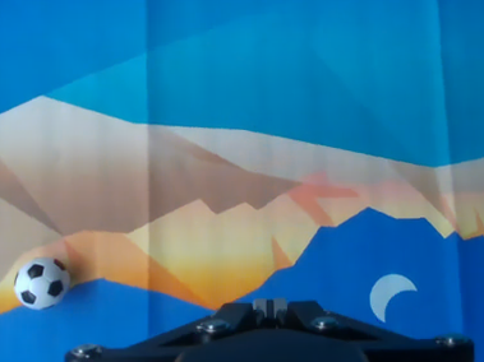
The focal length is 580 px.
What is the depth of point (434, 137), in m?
0.44
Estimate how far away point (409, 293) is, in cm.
43.0
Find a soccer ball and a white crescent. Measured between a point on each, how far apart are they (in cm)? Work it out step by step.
Soccer ball: pixel (42, 277), depth ≈ 39.2 cm
White crescent: pixel (395, 283), depth ≈ 43.0 cm
Offset across the image ≈ 24.7 cm
Depth offset = 43.0 - 39.2 = 3.8 cm
Straight-line distance = sqrt(offset across the image^2 + depth offset^2) = sqrt(24.7^2 + 3.8^2) = 25.0 cm
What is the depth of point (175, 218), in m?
0.43
